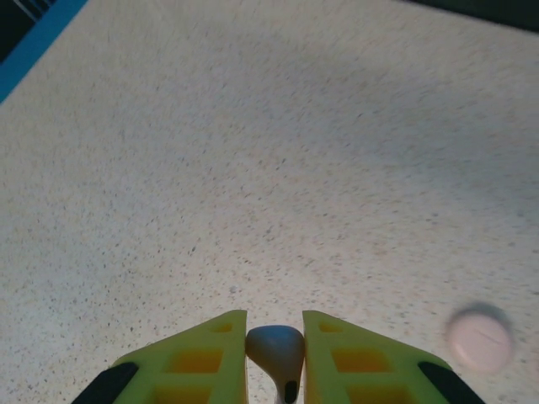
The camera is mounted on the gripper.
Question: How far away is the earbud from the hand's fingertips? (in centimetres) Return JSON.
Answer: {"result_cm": 0.9}

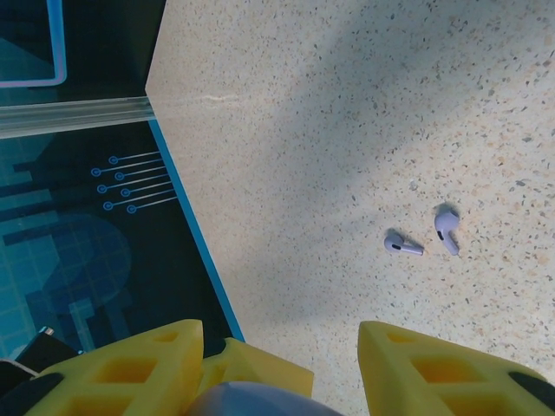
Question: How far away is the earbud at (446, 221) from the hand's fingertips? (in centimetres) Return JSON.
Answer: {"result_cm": 18.9}

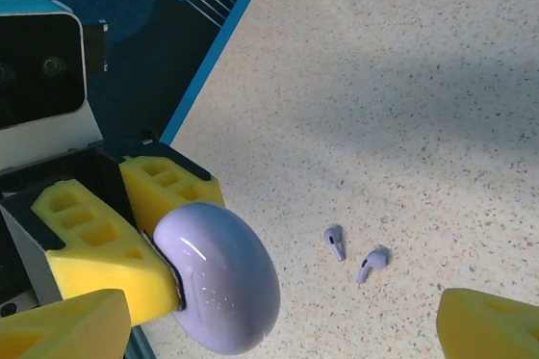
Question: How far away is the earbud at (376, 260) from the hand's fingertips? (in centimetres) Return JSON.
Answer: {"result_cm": 23.4}

